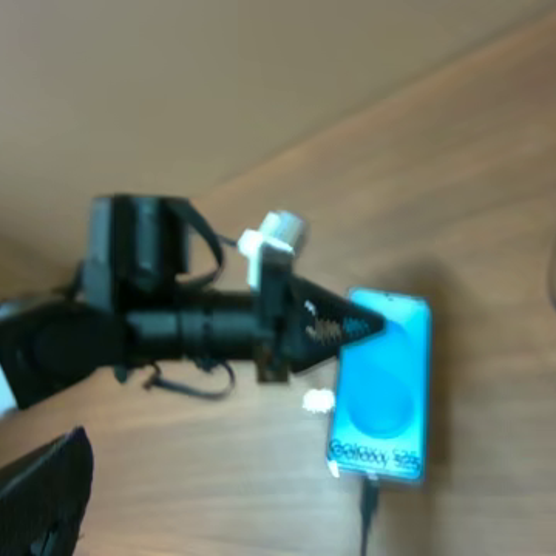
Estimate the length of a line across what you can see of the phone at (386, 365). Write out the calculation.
Physical size ≈ 14.2 cm
Edge pixels: (373, 476), (396, 293)
Size in the image = sqrt((396 - 373)^2 + (476 - 293)^2) = 184 px
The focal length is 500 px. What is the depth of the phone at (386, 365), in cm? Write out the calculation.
Distance from the camera = focal length * physical size / size in the image = 500 * 14.2 / 184 = 38.6 cm
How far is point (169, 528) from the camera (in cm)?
51.0
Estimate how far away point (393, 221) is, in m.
0.515
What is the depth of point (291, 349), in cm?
36.1
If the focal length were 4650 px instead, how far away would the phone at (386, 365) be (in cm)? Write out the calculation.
Distance from the camera = focal length * physical size / size in the image = 4650 * 14.2 / 184 = 358.9 cm
